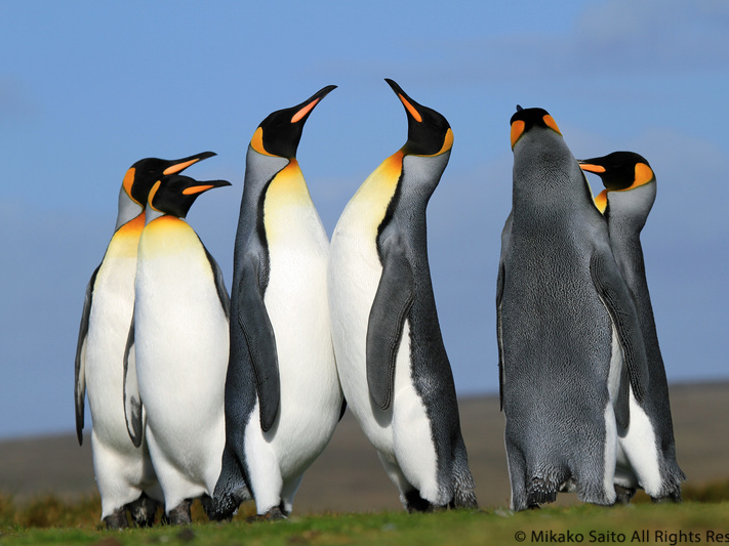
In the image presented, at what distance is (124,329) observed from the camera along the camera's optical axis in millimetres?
15875

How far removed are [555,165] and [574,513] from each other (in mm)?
2988

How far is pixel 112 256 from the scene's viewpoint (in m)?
16.4

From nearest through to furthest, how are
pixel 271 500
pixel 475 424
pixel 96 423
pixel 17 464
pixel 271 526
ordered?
pixel 271 526 → pixel 271 500 → pixel 96 423 → pixel 17 464 → pixel 475 424

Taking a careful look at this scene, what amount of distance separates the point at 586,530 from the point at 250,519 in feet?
13.7

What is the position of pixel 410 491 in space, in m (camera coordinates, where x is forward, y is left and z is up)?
(13.52, -0.32, -1.53)

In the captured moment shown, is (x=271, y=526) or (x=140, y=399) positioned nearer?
(x=271, y=526)

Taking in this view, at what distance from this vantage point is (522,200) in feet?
43.1

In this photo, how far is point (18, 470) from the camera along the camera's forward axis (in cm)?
4144

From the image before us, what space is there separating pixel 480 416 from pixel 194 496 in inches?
1696

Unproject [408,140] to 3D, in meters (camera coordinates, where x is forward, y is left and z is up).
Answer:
(14.26, -0.33, 0.98)

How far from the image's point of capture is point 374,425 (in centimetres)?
1334

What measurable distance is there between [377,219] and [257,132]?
1.90 metres

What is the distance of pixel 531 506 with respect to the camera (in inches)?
483

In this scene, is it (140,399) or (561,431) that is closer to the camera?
(561,431)

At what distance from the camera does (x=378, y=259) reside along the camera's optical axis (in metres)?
13.5

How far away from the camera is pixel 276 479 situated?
13378mm

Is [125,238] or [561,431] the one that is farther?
[125,238]

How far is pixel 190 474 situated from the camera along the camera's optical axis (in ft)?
47.9

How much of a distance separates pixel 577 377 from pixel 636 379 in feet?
2.24

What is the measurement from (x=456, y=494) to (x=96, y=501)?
30.1 feet

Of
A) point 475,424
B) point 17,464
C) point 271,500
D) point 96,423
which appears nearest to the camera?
point 271,500

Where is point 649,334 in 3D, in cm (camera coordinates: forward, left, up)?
(1479, -219, -47)
